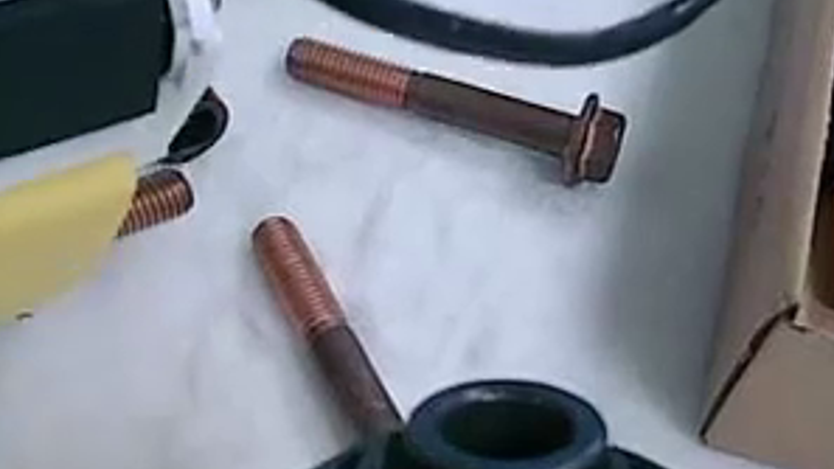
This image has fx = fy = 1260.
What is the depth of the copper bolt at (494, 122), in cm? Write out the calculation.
Actual size ≈ 6.9 cm
Edges: (312, 86), (618, 147)
Apparent size = √((618 - 312)² + (147 - 86)²) = 312 px
Depth = focal length × actual size / apparent size = 1260 × 6.9 / 312 = 27.9 cm
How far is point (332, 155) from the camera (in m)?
0.269
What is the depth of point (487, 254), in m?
0.262
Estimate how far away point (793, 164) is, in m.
0.228
